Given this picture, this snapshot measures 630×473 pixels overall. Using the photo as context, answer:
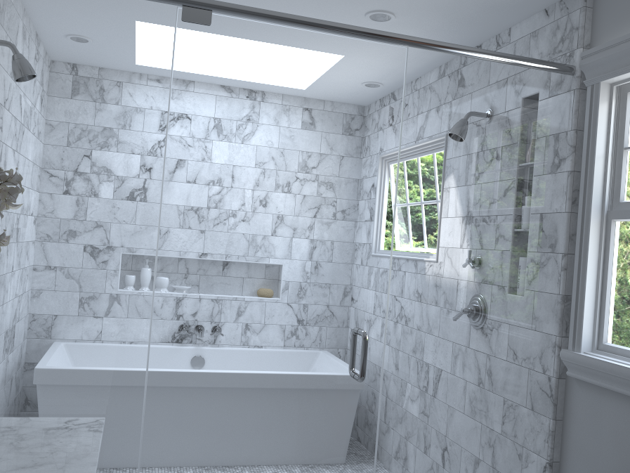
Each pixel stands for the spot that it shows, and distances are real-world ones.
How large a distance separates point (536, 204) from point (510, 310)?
3.59ft

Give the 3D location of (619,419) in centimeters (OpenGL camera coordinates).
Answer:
(105, -63, -216)

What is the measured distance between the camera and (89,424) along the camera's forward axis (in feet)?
5.99

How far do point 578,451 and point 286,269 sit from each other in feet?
14.0

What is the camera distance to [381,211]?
6.68 m

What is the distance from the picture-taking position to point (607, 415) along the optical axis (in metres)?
2.21

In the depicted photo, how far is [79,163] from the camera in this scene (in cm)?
647

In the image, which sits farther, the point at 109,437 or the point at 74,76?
the point at 74,76

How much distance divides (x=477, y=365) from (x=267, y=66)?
412 centimetres

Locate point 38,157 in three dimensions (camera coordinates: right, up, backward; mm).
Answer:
(-2815, 802, -6333)

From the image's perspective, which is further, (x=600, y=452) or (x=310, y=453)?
(x=310, y=453)

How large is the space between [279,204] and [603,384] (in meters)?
4.78

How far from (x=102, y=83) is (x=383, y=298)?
3871 mm

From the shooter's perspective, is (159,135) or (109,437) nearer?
(109,437)

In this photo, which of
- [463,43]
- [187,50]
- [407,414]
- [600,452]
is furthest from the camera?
[187,50]

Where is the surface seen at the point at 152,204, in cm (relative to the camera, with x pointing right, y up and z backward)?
(-167, 32, -639)

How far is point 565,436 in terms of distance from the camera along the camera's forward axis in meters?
2.41

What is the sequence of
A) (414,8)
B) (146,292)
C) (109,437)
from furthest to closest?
(146,292)
(109,437)
(414,8)

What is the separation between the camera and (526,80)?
6.36 m

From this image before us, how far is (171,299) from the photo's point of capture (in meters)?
5.99

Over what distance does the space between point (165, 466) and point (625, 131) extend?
4.00 metres

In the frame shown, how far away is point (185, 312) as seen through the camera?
19.5ft

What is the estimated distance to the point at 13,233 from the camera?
5500 mm
